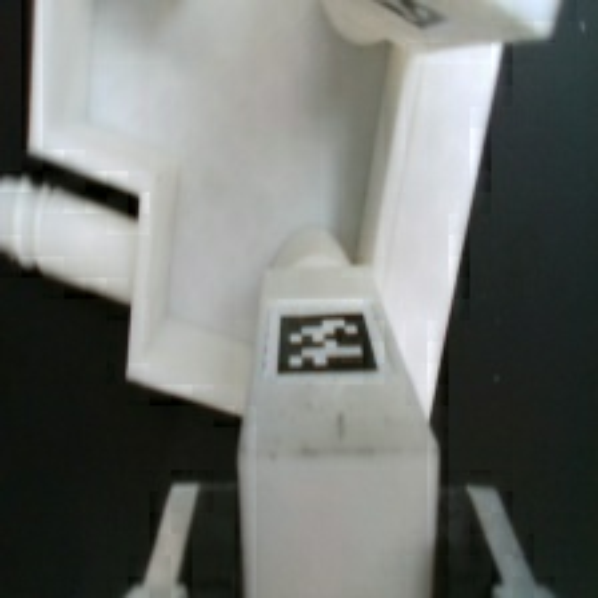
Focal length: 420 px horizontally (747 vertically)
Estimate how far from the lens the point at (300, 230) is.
14.9 cm
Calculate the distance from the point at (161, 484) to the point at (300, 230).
7.8 cm
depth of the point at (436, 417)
16.3 cm
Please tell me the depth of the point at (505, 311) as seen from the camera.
15.8 cm
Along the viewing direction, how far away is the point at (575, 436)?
16.6 cm
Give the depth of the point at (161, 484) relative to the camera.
16.4 cm
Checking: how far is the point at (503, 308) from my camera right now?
15.8 cm
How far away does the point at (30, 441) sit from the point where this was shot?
16.0 cm
